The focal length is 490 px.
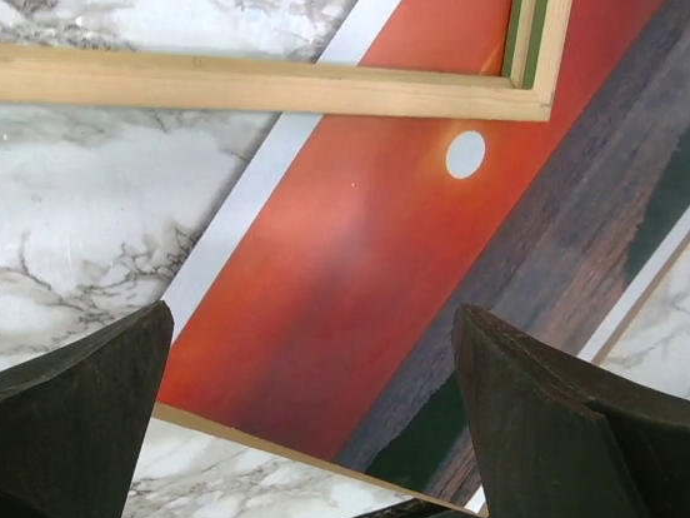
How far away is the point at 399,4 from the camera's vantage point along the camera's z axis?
229mm

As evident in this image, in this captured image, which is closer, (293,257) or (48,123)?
(48,123)

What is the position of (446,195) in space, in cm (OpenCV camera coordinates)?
(5.7, -3.5, 27.5)

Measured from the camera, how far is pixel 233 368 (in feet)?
0.859

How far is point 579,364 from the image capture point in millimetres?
97

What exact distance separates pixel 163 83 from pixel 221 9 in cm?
4.2

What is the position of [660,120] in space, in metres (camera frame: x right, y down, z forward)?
(0.204, -0.090, 0.318)

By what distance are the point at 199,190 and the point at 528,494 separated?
7.21 inches

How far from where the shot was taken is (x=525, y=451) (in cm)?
9.8

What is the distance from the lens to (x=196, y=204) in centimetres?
22.8

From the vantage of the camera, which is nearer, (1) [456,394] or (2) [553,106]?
(2) [553,106]

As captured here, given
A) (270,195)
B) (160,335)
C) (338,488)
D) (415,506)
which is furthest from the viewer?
(415,506)

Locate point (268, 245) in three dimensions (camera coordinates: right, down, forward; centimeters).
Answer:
(-3.9, -0.7, 24.5)

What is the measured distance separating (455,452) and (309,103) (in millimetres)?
265

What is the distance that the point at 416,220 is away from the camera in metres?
0.273

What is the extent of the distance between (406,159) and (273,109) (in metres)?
0.078

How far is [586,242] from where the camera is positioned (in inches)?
12.99

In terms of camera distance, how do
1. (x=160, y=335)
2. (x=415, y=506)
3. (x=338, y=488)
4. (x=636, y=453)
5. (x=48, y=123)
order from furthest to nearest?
1. (x=415, y=506)
2. (x=338, y=488)
3. (x=48, y=123)
4. (x=160, y=335)
5. (x=636, y=453)

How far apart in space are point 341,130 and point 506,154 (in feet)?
0.337

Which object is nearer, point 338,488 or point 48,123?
point 48,123

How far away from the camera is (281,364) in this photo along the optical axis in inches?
10.71

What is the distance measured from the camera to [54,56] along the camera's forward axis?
182 mm

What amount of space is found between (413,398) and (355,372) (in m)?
0.051
